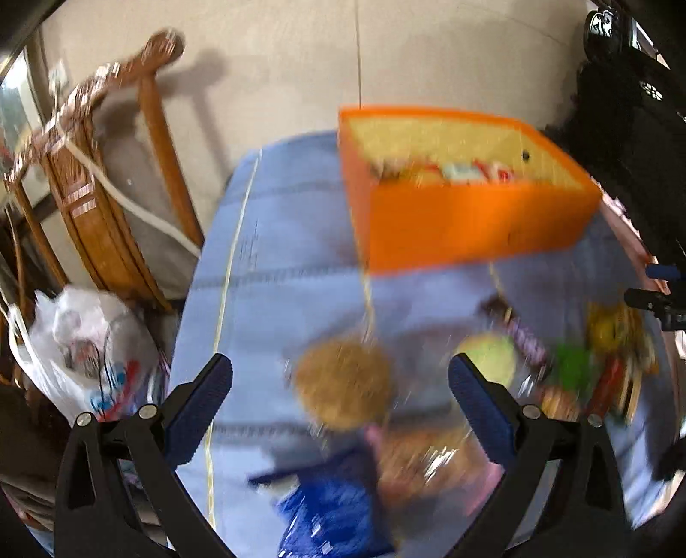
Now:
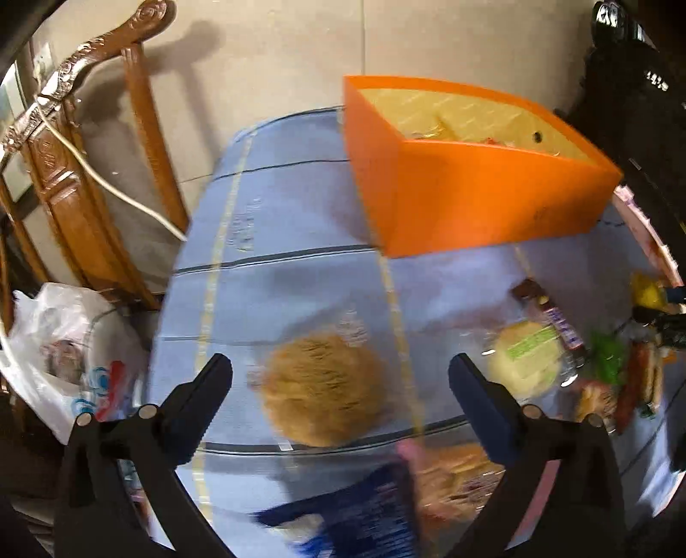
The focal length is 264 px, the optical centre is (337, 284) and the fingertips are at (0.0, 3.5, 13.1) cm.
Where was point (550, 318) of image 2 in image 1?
[513, 332]
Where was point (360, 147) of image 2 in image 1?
[349, 177]
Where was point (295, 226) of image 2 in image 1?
[293, 246]
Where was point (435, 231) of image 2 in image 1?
[410, 253]
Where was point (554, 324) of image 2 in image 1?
[516, 337]
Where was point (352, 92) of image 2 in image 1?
[344, 123]
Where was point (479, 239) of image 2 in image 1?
[454, 258]
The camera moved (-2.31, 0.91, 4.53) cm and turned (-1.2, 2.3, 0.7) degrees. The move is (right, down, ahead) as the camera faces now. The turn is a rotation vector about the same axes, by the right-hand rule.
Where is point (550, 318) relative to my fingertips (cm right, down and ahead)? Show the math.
Match in image 1: (513, 332)
Lens distortion: too large to triangulate
Estimated depth ≈ 17.8 cm
Right of the camera ≈ 19.1 cm
Down from the camera ≈ 3.0 cm
Offset = (right, down, depth) − fingertips = (19.1, 3.0, 17.8) − (0.0, 3.5, 13.1) = (19.1, -0.5, 4.7) cm
Is that point where the fingertips would close? no
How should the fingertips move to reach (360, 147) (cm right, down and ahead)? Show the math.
Match in image 1: (349, 177)
Lens distortion: too large to triangulate
Estimated depth ≈ 25.6 cm
Right of the camera ≈ 2.5 cm
Down from the camera ≈ -14.8 cm
Offset = (right, down, depth) − fingertips = (2.5, -14.8, 25.6) − (0.0, 3.5, 13.1) = (2.5, -18.3, 12.5) cm
Is that point where the fingertips would close? no
